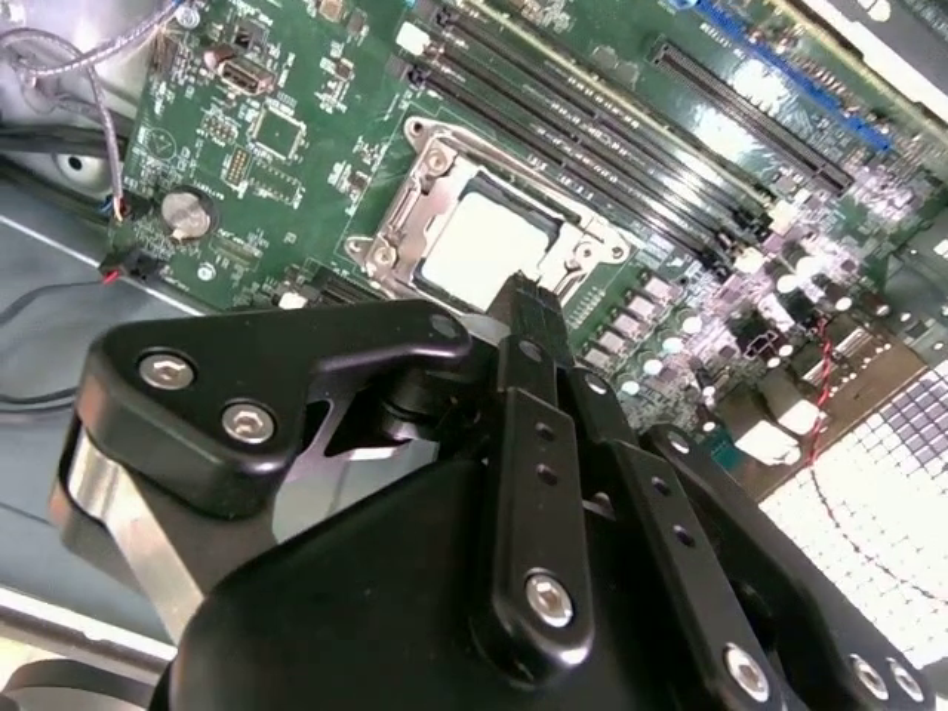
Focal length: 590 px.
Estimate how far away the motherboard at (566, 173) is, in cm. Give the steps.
Physical span ≈ 29.6 cm
Opposite edges: (152, 61), (886, 260)
Span in the image = √((886 − 152)² + (260 − 61)²) = 760 px
Distance from the camera = focal length × physical span ÷ span in the image = 590 × 29.6 ÷ 760 = 23.0 cm
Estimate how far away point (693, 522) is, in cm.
8.8
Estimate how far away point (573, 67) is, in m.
0.205
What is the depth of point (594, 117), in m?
0.212
